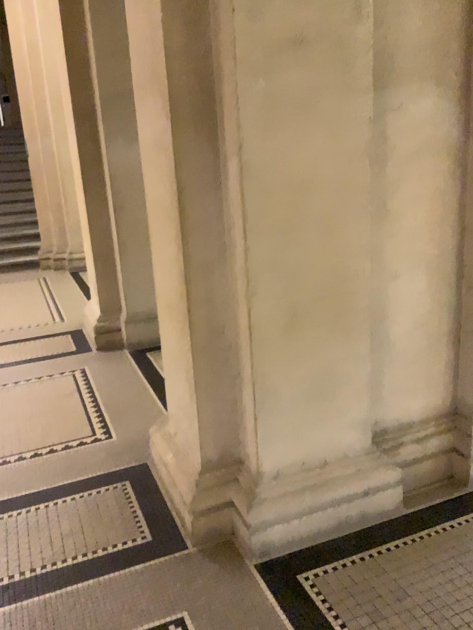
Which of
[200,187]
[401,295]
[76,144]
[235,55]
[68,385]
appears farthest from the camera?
[76,144]

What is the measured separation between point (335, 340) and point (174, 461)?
0.98 metres

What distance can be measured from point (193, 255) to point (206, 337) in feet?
1.06

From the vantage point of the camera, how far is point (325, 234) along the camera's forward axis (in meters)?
2.09

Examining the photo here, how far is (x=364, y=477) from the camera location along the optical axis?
2.37 meters

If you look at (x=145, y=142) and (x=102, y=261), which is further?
(x=102, y=261)

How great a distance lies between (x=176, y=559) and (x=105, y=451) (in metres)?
0.98

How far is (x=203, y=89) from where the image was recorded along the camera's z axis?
6.50 feet

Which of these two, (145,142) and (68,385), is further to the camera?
(68,385)

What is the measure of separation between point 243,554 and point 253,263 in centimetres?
113

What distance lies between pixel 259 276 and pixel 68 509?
1.42 m

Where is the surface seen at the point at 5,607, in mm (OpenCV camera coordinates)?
(-829, 1048, 2054)

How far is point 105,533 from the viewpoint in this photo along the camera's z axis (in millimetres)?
2413

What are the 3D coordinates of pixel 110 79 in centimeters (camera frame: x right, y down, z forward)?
(-92, -174, 413)

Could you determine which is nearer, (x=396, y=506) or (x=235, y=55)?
(x=235, y=55)

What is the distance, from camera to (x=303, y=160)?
198 centimetres

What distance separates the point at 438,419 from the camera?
2660 mm

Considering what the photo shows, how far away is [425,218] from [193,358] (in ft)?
3.69

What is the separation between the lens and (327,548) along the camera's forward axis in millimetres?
2245

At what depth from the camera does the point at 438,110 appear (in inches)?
88.8

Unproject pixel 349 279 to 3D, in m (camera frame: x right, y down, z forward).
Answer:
(0.43, -0.14, 2.18)

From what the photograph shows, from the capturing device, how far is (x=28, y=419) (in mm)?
3474

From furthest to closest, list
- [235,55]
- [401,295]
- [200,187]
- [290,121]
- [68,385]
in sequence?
[68,385] > [401,295] > [200,187] > [290,121] > [235,55]
